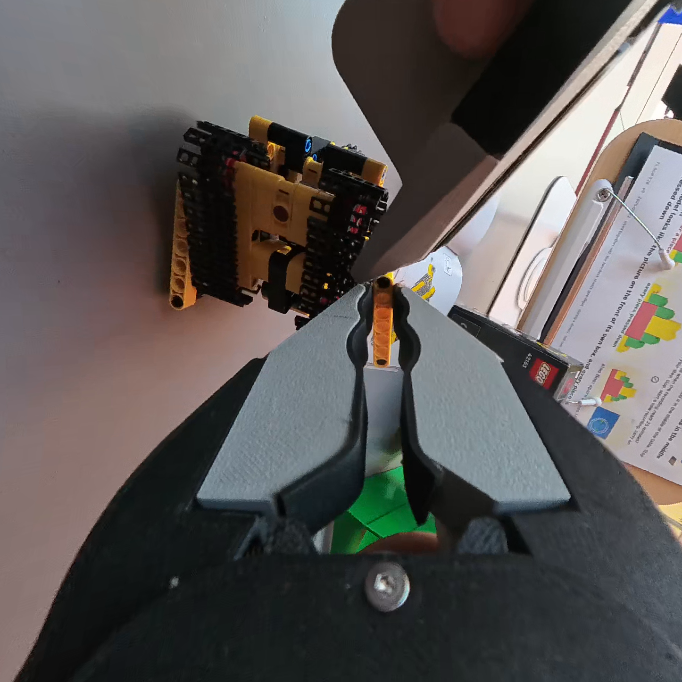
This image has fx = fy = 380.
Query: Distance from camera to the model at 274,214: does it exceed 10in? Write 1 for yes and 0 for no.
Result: 0
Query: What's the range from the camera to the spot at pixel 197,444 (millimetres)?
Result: Around 78mm
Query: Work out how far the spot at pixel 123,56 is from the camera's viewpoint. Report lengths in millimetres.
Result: Around 130mm
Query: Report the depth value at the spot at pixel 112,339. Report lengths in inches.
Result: Around 6.8in
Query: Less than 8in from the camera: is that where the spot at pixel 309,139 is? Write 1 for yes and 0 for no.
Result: 1
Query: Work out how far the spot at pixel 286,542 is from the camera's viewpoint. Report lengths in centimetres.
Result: Around 6.0cm
